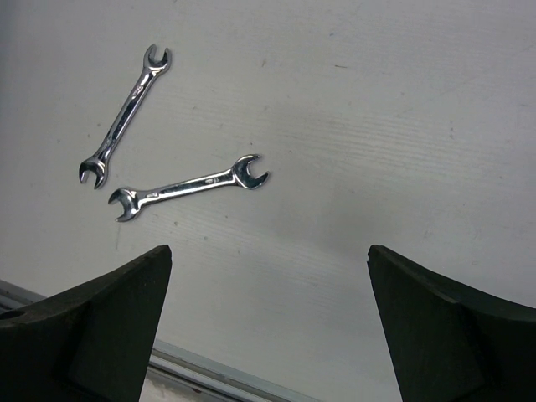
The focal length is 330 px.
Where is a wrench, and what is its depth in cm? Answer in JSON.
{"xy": [95, 163], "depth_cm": 31.3}
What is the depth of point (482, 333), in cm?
6.9
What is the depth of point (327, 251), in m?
0.27
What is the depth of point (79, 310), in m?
0.08
